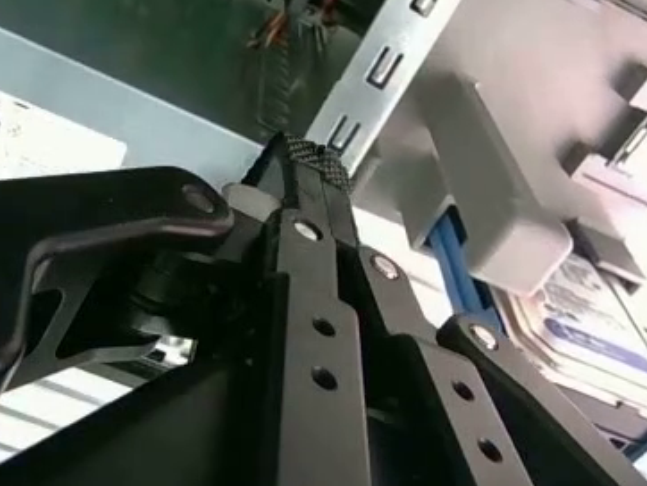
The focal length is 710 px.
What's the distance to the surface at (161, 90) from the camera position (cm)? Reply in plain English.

The surface at (161, 90) appears at a camera distance of 21.0 centimetres.

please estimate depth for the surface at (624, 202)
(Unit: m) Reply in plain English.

The surface at (624, 202) lies at roughly 0.409 metres from the camera.

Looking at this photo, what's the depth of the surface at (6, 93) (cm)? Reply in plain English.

Seen from the camera, the surface at (6, 93) lies at a depth of 20.1 centimetres.

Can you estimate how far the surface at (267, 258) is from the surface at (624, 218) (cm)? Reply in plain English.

From the surface at (624, 218) to the surface at (267, 258) it is 35.4 centimetres.

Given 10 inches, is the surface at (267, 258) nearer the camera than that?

Yes.

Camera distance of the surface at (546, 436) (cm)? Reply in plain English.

In this image, the depth of the surface at (546, 436) is roughly 10.5 centimetres.

